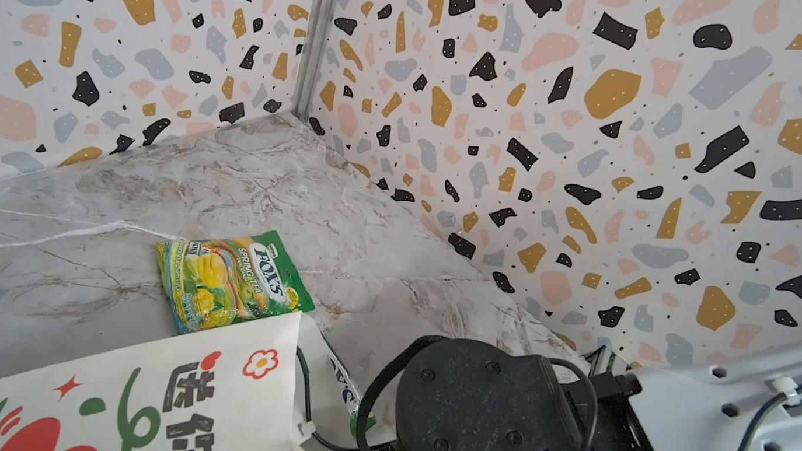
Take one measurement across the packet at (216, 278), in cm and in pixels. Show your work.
True span ≈ 16.4 cm
Edges: (165, 288), (294, 265)
Apparent span = sqrt((294 - 165)^2 + (288 - 265)^2) = 131 px
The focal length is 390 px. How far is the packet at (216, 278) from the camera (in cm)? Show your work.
Distance = focal length * true span / apparent span = 390 * 16.4 / 131 = 48.8 cm
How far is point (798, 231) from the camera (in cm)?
48.4
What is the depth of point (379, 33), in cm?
70.0
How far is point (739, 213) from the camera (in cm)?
51.0
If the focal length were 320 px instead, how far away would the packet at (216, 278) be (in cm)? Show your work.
Distance = focal length * true span / apparent span = 320 * 16.4 / 131 = 40.1 cm
